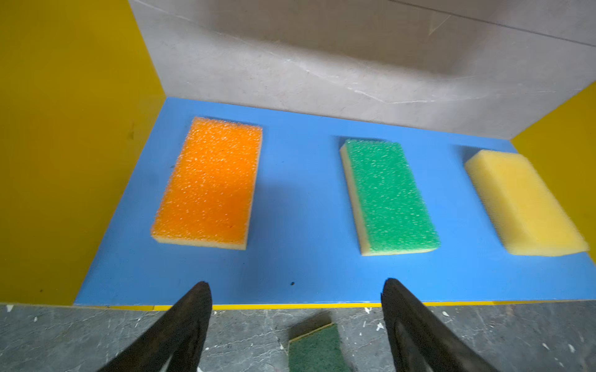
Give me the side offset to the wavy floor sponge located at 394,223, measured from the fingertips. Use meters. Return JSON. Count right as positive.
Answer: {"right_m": 0.087}
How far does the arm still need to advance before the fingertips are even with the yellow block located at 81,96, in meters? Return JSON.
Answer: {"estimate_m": 0.082}
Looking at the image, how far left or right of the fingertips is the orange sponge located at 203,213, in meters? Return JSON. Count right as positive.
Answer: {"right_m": -0.075}
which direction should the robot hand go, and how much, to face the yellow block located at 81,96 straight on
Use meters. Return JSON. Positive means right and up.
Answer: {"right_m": -0.141, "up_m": 0.071}
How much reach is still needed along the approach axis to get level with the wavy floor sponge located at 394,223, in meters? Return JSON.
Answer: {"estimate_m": 0.088}
